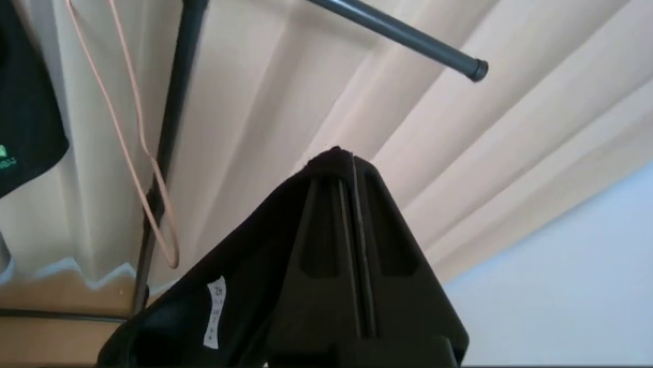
Question: I want to know how far pixel (x=53, y=116) is from the camera. [cm]
Answer: approx. 61.1 cm

Question: How far from the camera would you say pixel (x=72, y=124) is? [cm]
Answer: approx. 61.5 cm

Question: Could you check which is nearer to the camera, pixel (x=384, y=75) or pixel (x=257, y=130)?
Answer: pixel (x=384, y=75)

Question: What's the depth to pixel (x=481, y=230)? [cm]
Answer: approx. 107.4 cm

Question: How far into the scene is pixel (x=139, y=29), counting from the camera? [cm]
Answer: approx. 55.4 cm

Question: Depth reading at pixel (x=211, y=236)? [cm]
Answer: approx. 104.7 cm

